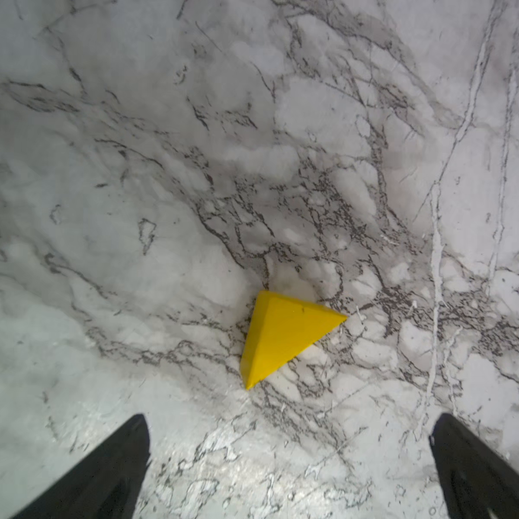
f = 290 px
| camera depth of the yellow wedge located at (281,334) | 13 centimetres |
